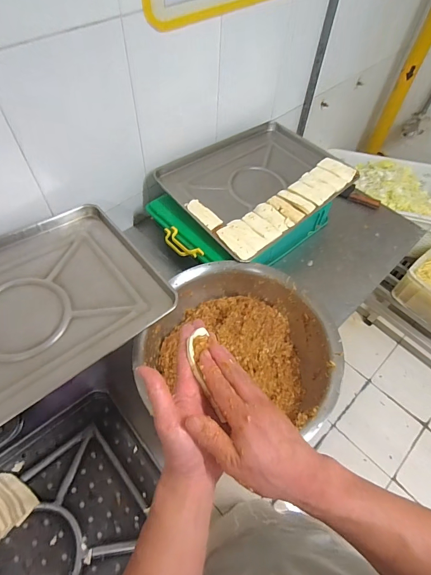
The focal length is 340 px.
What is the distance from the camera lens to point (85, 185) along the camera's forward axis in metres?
0.928

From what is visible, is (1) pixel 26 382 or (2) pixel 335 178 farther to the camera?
(2) pixel 335 178

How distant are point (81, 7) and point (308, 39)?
85.0cm

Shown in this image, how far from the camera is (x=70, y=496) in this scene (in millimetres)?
715

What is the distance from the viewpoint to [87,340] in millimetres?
703

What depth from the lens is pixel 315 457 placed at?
0.358 meters

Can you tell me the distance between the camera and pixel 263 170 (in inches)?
44.50

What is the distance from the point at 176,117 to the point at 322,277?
64.6 cm

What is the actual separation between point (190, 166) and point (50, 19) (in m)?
0.539

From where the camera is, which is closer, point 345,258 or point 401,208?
point 345,258

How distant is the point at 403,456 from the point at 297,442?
55.89 inches

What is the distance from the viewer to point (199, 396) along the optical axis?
0.414 meters

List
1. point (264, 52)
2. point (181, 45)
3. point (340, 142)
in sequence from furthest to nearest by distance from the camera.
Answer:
point (340, 142) → point (264, 52) → point (181, 45)

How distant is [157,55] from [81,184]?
0.370m

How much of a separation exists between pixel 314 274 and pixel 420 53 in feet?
4.536

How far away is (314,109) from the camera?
5.091 ft

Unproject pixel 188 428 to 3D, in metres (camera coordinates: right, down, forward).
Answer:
(-0.029, 0.151, 0.363)

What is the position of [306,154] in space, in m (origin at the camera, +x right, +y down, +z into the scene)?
(0.326, -0.476, 1.221)

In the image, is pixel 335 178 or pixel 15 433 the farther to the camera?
pixel 335 178

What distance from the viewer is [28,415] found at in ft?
2.483

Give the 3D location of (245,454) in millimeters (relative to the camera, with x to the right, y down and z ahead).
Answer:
(31, 173, 349)

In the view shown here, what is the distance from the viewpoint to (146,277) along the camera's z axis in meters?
0.784

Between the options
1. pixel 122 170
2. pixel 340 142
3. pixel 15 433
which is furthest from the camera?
pixel 340 142
